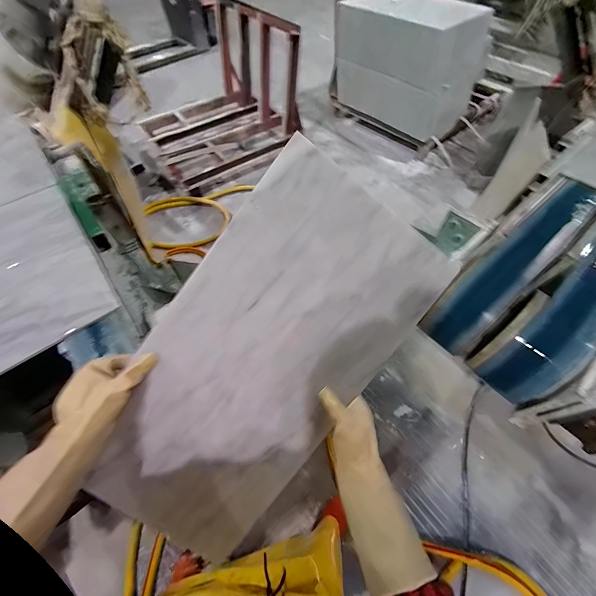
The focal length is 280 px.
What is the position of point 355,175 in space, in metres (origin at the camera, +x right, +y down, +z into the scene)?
(0.409, -0.868, 2.003)

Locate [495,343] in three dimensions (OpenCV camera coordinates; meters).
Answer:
(0.474, 0.109, 0.679)

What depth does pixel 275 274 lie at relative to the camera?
406mm

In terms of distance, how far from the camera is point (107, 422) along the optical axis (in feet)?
1.21

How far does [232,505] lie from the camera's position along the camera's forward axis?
0.45 metres

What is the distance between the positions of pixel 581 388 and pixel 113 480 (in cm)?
87.8

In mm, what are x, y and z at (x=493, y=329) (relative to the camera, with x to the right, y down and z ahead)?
(524, 83, 757)

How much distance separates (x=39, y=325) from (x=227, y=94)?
88.19 inches

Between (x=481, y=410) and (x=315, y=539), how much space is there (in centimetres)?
84.4

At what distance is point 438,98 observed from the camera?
1.79 m

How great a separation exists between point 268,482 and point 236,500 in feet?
0.19

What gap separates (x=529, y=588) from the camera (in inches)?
36.29

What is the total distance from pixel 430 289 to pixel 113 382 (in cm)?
45.9

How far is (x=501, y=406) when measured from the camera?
3.766ft

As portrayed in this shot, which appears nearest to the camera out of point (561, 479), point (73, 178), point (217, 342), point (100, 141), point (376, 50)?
point (217, 342)

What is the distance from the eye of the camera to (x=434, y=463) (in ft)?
3.65

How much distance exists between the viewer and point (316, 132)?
2363mm

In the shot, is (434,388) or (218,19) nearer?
(434,388)

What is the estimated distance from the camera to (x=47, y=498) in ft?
1.01

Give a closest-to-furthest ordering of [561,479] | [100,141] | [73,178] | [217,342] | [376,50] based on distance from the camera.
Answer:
[217,342], [73,178], [561,479], [100,141], [376,50]

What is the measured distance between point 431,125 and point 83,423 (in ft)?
7.69

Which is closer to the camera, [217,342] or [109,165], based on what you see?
[217,342]
